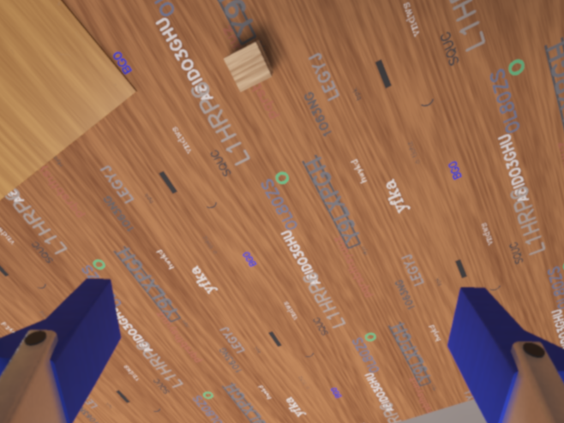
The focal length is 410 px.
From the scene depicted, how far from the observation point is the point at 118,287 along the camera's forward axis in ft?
1.18

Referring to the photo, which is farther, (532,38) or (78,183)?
(78,183)

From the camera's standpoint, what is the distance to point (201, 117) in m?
0.29

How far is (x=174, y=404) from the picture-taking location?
42.5cm

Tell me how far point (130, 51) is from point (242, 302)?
8.63 inches

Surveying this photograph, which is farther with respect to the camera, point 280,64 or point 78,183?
point 78,183

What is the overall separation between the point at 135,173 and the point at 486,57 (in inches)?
10.27

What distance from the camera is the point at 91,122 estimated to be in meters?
0.29

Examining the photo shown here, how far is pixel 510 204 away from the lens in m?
0.31

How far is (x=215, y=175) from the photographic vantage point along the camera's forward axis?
311 mm

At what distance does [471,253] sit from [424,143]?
0.347ft

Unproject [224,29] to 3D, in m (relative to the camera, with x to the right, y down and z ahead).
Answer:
(-0.038, -0.119, 0.265)

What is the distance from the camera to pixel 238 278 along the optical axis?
353 millimetres

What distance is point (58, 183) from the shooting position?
12.52 inches

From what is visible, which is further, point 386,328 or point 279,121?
point 386,328

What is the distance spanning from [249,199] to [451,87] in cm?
16.6

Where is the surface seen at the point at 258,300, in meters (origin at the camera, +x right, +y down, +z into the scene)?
(-0.021, 0.078, 0.363)

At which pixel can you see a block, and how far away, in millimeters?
[249, 66], 254 millimeters
